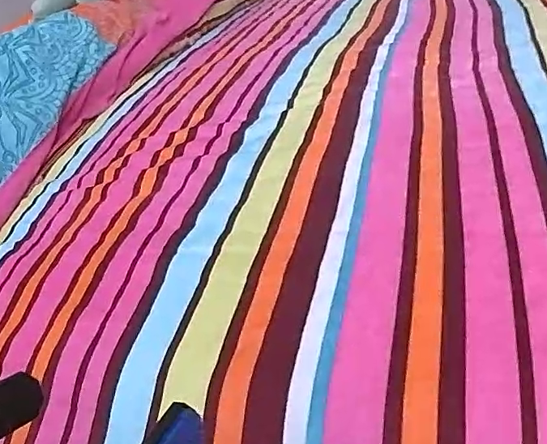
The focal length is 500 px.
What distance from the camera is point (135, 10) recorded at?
840 millimetres

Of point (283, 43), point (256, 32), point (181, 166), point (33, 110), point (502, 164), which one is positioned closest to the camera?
point (502, 164)

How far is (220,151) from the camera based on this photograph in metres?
0.488

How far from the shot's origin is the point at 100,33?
774 millimetres

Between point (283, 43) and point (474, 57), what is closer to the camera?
point (474, 57)

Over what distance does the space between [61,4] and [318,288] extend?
0.925m

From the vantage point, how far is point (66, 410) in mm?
294

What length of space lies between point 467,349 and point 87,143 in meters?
0.576

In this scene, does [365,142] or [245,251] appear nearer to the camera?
[245,251]

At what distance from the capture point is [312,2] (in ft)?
3.040

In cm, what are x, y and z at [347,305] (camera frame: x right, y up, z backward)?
(4.1, -4.7, -27.5)

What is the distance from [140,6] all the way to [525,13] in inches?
25.84

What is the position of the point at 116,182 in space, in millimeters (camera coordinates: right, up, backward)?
(-167, 43, -506)

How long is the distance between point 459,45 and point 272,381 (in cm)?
46.6

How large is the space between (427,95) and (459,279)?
250mm

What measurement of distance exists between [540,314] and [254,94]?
0.436 meters

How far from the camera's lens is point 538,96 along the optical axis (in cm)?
39.9

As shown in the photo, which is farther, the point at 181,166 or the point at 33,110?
the point at 33,110

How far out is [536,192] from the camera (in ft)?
0.980

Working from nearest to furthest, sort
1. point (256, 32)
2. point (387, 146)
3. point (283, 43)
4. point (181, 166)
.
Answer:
point (387, 146) < point (181, 166) < point (283, 43) < point (256, 32)

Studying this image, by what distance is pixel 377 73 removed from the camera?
52.6 cm

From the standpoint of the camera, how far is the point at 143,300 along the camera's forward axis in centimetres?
34.2

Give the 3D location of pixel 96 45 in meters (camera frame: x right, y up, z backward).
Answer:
(-0.304, 0.287, -0.750)
